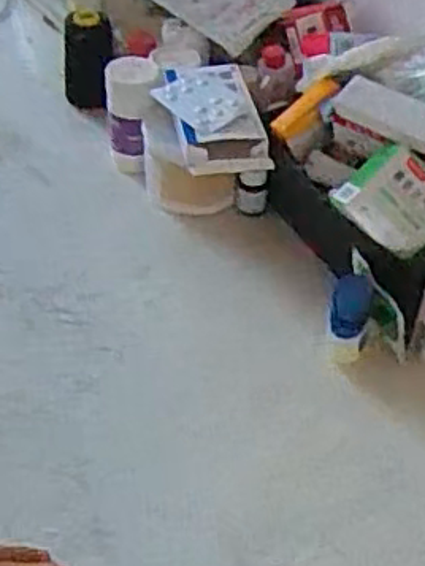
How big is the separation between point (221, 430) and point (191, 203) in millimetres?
259

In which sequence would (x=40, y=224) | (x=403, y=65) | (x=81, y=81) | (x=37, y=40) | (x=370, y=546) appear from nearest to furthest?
(x=370, y=546) < (x=403, y=65) < (x=40, y=224) < (x=81, y=81) < (x=37, y=40)

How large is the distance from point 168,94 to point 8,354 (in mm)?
279

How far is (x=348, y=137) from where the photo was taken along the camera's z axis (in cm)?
75.5

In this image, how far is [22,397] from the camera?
719 mm

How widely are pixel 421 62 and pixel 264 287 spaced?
0.786 feet

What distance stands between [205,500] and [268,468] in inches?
2.04

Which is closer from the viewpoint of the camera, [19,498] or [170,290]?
[19,498]

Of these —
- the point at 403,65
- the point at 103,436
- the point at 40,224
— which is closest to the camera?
the point at 103,436

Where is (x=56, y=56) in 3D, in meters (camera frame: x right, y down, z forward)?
(-0.195, -0.284, 1.110)

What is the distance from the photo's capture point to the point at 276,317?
758 mm

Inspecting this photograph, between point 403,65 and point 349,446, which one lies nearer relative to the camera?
point 349,446

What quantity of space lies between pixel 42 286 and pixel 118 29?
32.2cm

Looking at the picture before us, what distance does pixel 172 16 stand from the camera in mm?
925

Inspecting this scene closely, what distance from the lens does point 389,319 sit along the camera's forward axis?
2.391 ft

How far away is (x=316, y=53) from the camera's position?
2.902 ft

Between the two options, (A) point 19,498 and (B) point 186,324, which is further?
(B) point 186,324

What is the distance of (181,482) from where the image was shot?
2.173ft

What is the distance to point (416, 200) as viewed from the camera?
69.8 centimetres

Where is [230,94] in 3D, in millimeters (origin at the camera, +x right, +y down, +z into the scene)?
(17, -177, 822)

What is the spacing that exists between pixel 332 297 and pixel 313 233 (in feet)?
0.309

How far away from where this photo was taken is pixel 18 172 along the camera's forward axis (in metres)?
0.943

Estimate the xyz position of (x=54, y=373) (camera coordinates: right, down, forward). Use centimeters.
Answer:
(-12.6, 7.1, 73.5)
